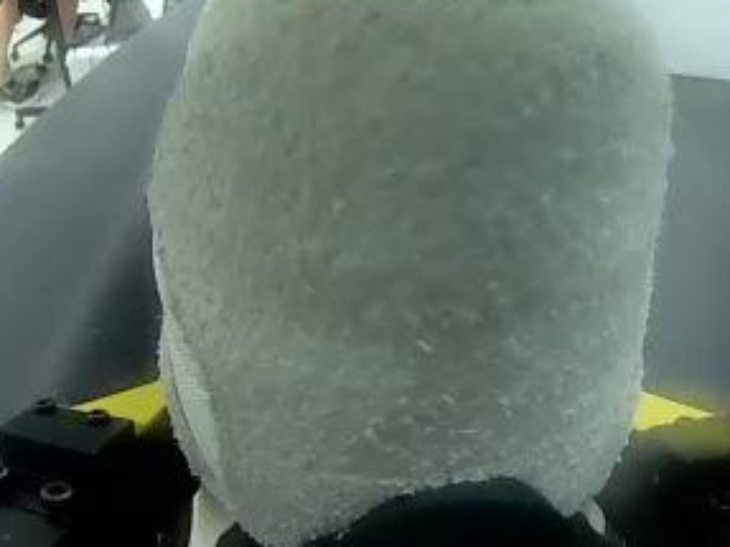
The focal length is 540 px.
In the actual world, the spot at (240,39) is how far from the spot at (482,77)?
roughly 25 millimeters
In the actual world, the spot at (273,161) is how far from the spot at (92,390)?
roughly 126 millimeters
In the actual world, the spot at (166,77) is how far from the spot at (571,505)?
roughly 335 millimeters
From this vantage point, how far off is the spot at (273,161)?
roughly 53 millimeters
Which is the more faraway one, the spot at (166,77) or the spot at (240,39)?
the spot at (166,77)
